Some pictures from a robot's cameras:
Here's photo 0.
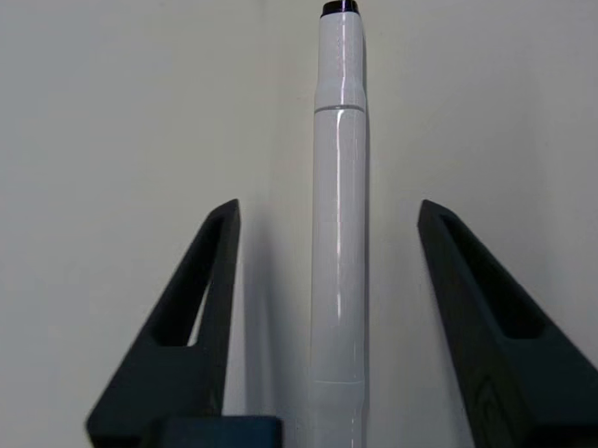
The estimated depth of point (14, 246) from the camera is 172 millimetres.
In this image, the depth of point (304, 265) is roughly 142 millimetres.
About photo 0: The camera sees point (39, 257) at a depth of 169 millimetres.
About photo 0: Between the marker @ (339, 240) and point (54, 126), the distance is 130 millimetres.
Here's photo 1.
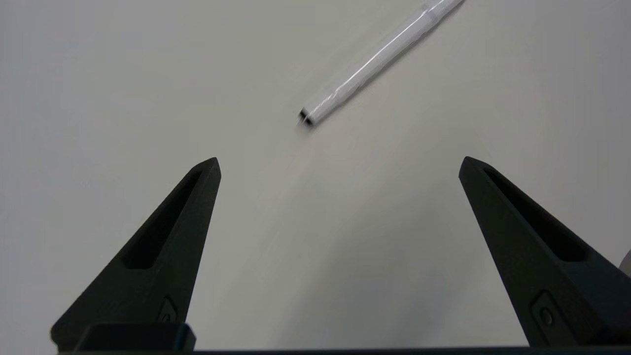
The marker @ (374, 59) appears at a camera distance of 226 millimetres.
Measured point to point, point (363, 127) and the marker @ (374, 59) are 49 millimetres apart.
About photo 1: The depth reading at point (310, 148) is 241 millimetres.
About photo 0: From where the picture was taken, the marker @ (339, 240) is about 134 millimetres away.
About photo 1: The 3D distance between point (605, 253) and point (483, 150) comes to 108 millimetres.
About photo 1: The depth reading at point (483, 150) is 228 millimetres.
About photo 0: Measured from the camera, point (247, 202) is 150 millimetres away.
